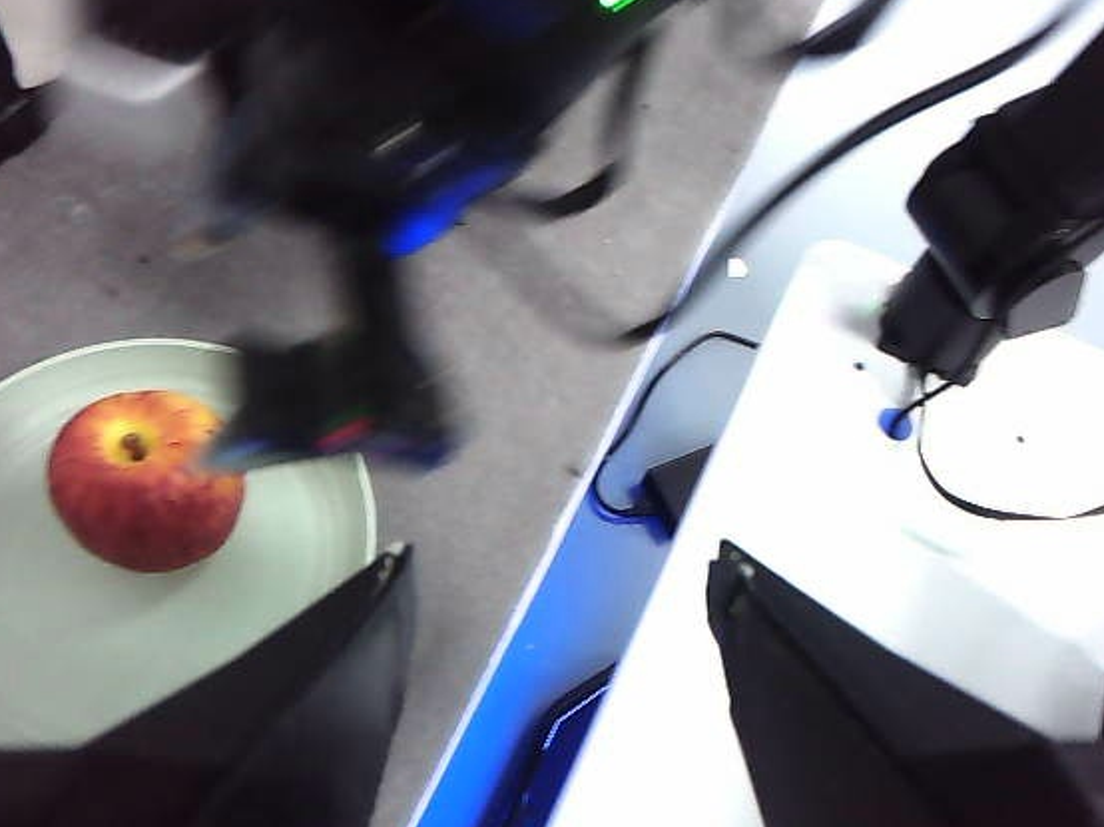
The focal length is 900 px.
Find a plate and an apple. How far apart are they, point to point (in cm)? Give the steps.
Plate: pixel (46, 642), depth ≈ 38.3 cm
Apple: pixel (132, 489), depth ≈ 35.1 cm
Gap in the image plane ≈ 8.5 cm
Depth gap = 38.3 - 35.1 = 3.2 cm
Distance = √(gap in the image plane² + depth gap²) = √(8.5² + 3.2²) = 9.1 cm
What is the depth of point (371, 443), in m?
0.224
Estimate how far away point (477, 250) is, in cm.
51.0
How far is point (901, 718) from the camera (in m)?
0.082
